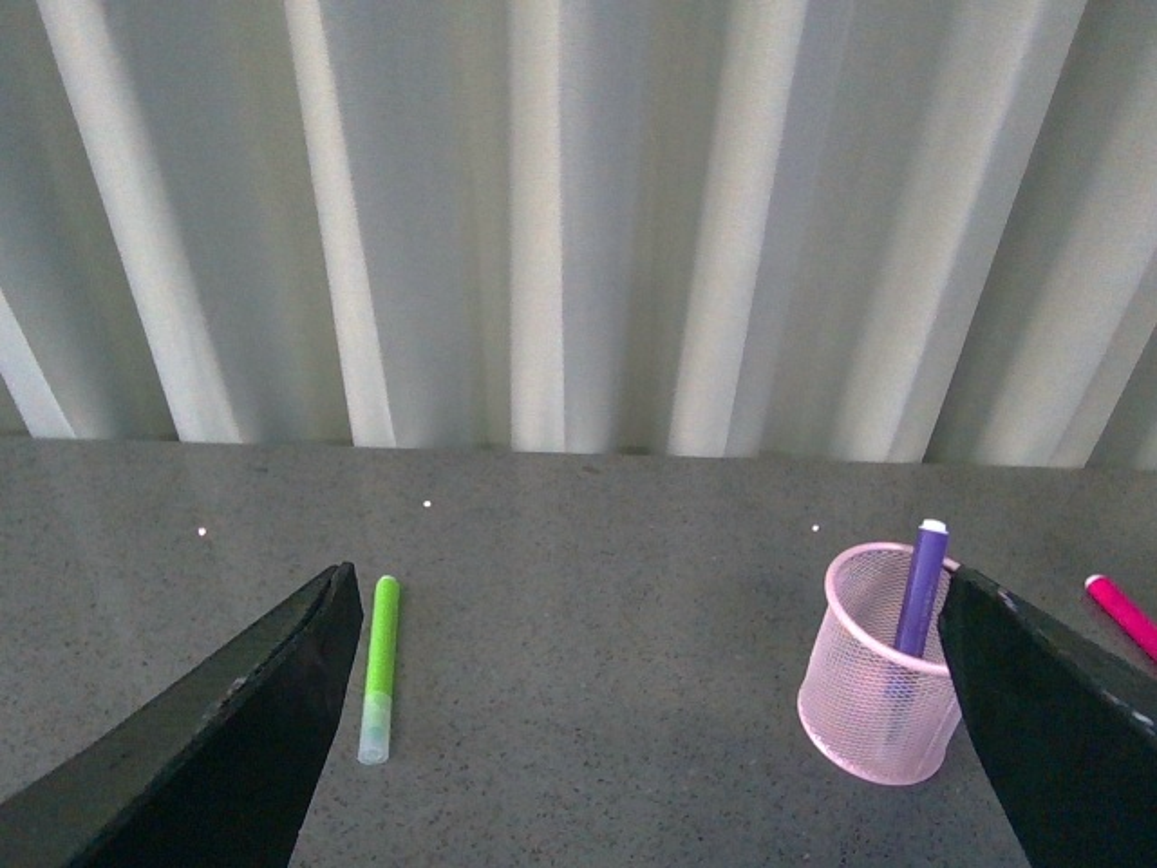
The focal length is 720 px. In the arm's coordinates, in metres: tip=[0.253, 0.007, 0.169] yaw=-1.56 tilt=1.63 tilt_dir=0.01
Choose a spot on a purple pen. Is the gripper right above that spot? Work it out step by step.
Purple pen: at (930, 550)
Spot straight below the gripper: below the image
Offset right in the image ~ 0.181 m
Offset up in the image ~ 0.232 m
Image right, in the arm's axes = (cos(yaw), sin(yaw)) = (cos(-1.56), sin(-1.56)) = (0.011, -1.000)
Image up, in the arm's axes = (-sin(yaw), cos(yaw)) = (1.000, 0.011)
Move = offset right * image right + offset up * image up = 0.181 * (0.011, -1.000) + 0.232 * (1.000, 0.011) = (0.234, -0.178) m
Goal = tip + move = (0.253, 0.007) + (0.234, -0.178) = (0.487, -0.171) m
Length of the move = sqrt(0.234**2 + (-0.178)**2) = 0.294 m
Lined up (within 0.02 m)? 0.294 >= 0.02, so no
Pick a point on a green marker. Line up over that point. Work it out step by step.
Green marker: at (384, 633)
Spot straight below the gripper: below the image
Offset right in the image ~ -0.123 m
Offset up in the image ~ 0.264 m
Image right, in the arm's axes = (cos(yaw), sin(yaw)) = (cos(-1.56), sin(-1.56)) = (0.011, -1.000)
Image up, in the arm's axes = (-sin(yaw), cos(yaw)) = (1.000, 0.011)
Move = offset right * image right + offset up * image up = -0.123 * (0.011, -1.000) + 0.264 * (1.000, 0.011) = (0.263, 0.126) m
Goal = tip + move = (0.253, 0.007) + (0.263, 0.126) = (0.516, 0.133) m
Length of the move = sqrt(0.263**2 + 0.126**2) = 0.292 m
Already lined up (within 0.02 m)? 0.292 >= 0.02, so no
